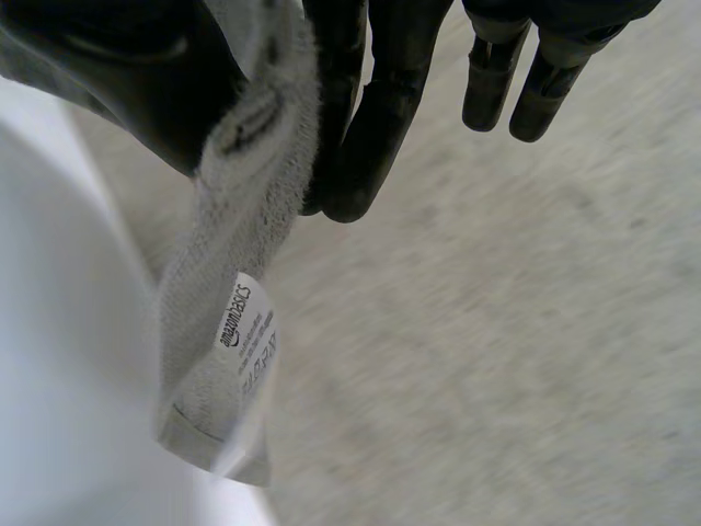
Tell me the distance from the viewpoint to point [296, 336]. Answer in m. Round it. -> 0.60 meters
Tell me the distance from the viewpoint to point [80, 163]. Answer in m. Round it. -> 0.69 meters
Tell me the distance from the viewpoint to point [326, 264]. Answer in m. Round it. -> 0.61 meters
